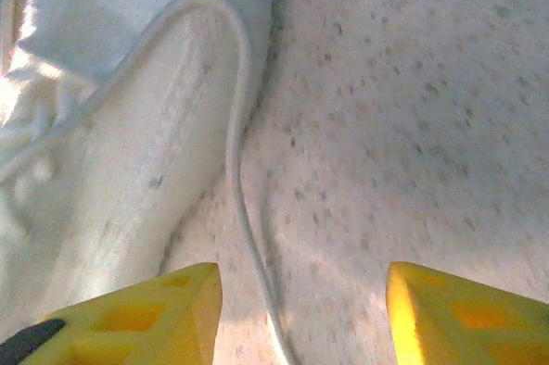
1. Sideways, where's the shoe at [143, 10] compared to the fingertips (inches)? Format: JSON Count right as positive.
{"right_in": -2.2}
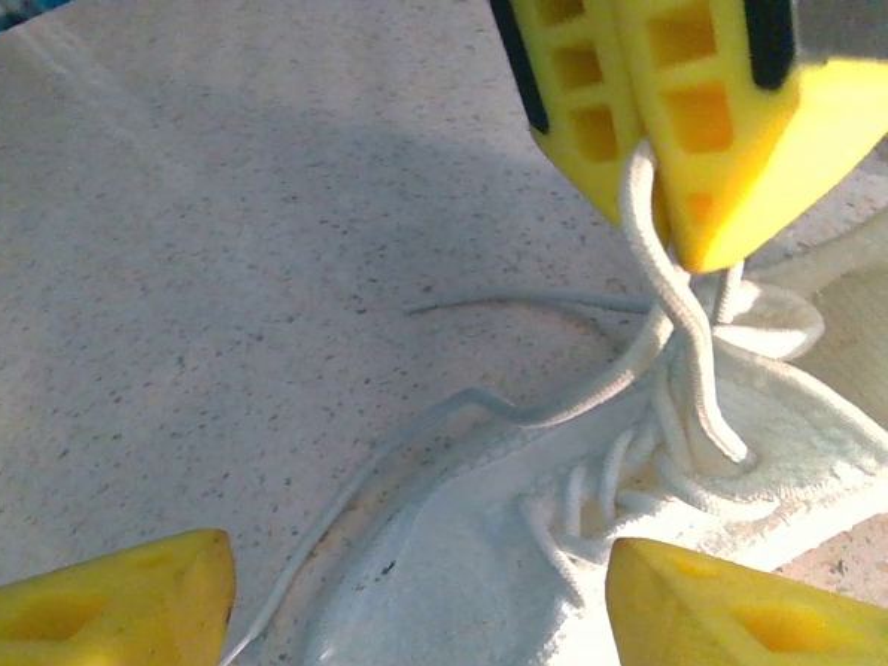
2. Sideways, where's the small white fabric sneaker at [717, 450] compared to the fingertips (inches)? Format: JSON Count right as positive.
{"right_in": 2.6}
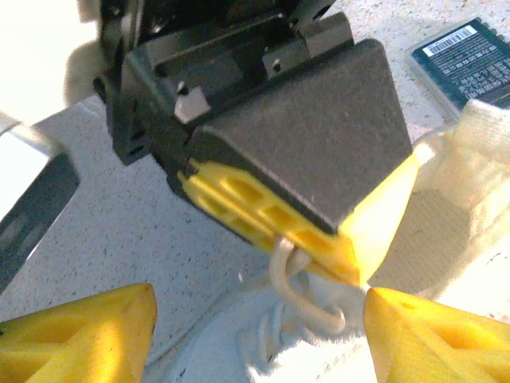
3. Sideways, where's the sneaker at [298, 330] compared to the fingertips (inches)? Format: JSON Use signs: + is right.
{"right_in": 0.7}
